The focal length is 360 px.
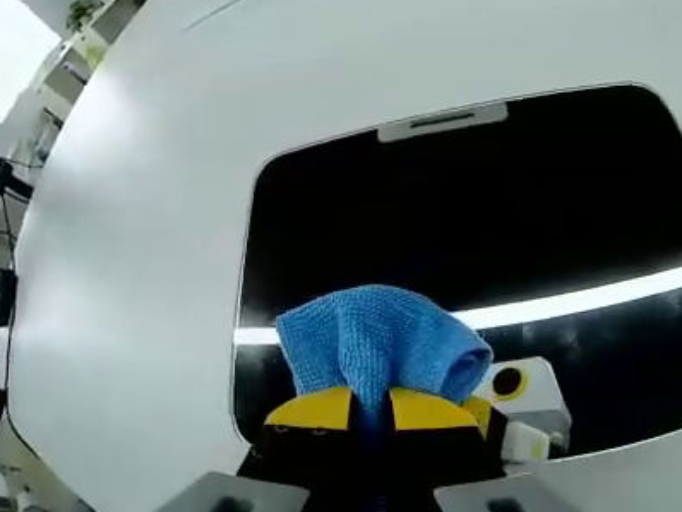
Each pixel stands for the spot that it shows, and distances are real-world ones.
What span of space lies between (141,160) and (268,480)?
12.77 inches

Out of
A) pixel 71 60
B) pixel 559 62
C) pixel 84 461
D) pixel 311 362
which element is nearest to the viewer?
pixel 311 362

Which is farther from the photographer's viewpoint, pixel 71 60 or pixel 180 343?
pixel 71 60

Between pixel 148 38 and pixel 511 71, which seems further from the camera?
pixel 148 38

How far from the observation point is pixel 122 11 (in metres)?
2.89

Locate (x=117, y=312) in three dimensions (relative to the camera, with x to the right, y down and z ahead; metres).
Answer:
(-0.170, 0.046, 0.235)

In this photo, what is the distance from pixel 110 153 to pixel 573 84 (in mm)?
449

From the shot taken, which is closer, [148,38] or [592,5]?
[592,5]

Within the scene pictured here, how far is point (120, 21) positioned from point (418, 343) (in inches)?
182.95

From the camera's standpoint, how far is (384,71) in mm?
206

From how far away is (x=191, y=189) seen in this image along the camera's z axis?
244mm

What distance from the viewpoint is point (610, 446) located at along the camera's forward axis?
0.301ft

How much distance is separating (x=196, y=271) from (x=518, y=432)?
0.19 metres

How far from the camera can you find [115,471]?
0.610ft

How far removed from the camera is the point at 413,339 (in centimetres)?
11.7

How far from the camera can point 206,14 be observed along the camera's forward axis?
403 mm

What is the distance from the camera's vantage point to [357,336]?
0.11 metres

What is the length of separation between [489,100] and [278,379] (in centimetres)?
17.6

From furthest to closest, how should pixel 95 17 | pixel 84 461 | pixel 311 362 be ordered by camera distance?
pixel 95 17
pixel 84 461
pixel 311 362

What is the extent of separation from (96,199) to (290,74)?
252 mm

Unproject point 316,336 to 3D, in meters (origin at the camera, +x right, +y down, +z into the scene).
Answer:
(-0.008, 0.028, 0.121)

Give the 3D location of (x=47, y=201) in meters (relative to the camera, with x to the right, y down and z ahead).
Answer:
(-0.486, -0.078, 0.443)

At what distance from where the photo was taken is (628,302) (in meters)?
0.11
